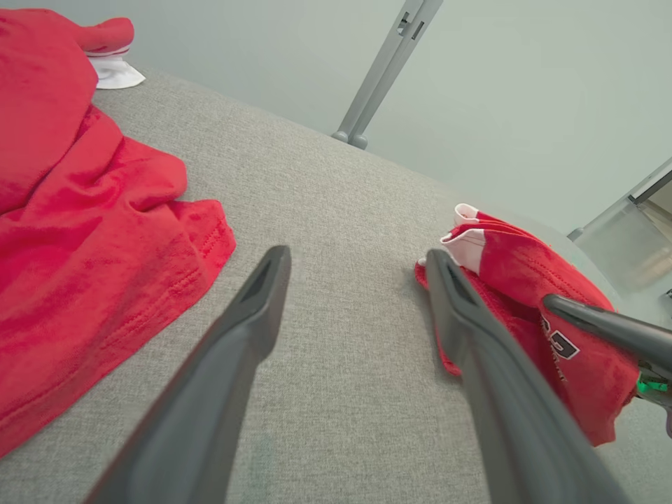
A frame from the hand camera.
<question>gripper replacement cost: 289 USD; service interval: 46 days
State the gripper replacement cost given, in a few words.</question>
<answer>289 USD</answer>
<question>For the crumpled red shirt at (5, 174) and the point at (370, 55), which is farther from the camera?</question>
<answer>The point at (370, 55).</answer>
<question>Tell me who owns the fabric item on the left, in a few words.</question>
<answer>Can't tell from the photo.</answer>
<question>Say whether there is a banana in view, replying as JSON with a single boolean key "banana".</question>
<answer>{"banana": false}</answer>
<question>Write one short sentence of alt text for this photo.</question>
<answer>A robot gripper's grey fingers reach over a grey surface with red cloth items on either side.</answer>
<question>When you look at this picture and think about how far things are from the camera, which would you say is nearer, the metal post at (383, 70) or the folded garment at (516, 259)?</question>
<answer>The folded garment.</answer>
